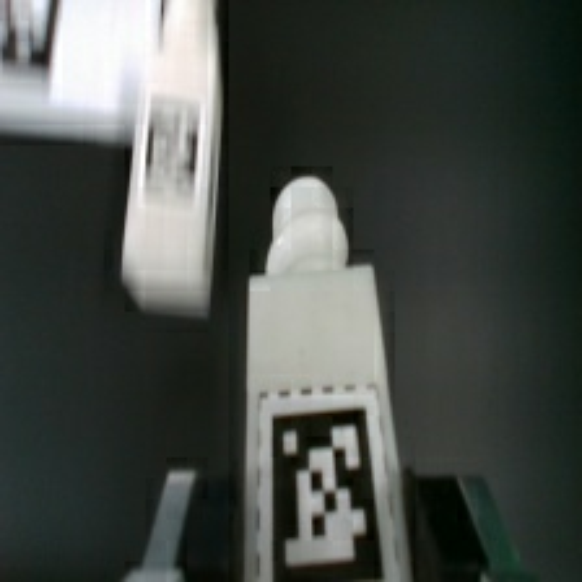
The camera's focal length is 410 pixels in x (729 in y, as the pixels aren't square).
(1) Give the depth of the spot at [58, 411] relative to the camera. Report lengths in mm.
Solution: approximately 185 millimetres
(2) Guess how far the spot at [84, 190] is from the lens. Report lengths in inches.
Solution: approximately 8.0 inches
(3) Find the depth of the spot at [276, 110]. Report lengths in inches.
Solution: approximately 8.6 inches
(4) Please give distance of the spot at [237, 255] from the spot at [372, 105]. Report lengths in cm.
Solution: approximately 8.7 centimetres
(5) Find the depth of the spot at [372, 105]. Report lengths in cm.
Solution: approximately 22.4 centimetres
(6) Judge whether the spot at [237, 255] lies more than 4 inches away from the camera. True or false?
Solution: true
